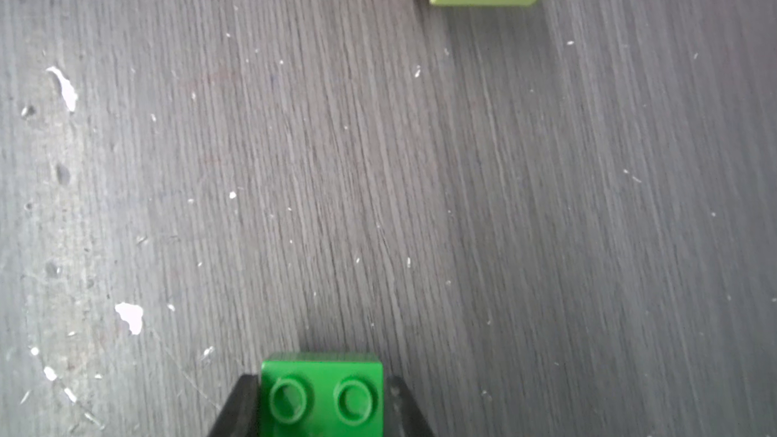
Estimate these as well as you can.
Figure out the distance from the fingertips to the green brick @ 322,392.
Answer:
0.5 cm.
